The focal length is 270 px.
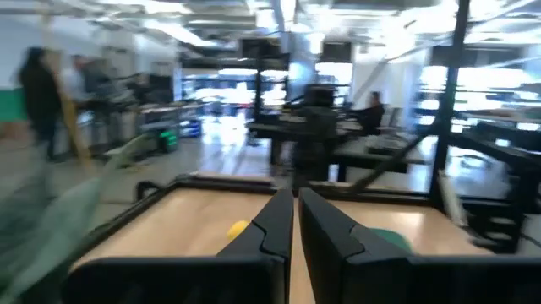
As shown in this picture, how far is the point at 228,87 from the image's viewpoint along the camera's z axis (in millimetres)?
4595

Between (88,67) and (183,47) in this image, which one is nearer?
(88,67)

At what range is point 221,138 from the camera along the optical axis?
15.591 feet

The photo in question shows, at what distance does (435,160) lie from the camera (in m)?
0.720

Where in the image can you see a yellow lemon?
[238,228]

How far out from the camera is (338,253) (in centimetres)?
6.2

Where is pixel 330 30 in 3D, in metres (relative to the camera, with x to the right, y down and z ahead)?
(0.861, -1.864, 4.096)

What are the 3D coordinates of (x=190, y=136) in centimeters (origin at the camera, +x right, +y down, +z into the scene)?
(-142.8, -32.0, 475.9)

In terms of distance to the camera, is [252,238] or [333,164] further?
[333,164]

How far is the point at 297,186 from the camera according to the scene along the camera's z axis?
30.03 inches

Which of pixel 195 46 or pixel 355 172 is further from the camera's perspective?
pixel 195 46

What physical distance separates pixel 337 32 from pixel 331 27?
11.7 centimetres

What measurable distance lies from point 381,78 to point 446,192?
388.4 cm

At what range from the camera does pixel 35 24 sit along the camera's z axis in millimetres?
3442

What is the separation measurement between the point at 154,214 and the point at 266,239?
24.21 inches

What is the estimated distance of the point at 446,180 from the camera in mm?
699

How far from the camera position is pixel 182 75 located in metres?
4.621

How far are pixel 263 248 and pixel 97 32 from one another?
4.936 m
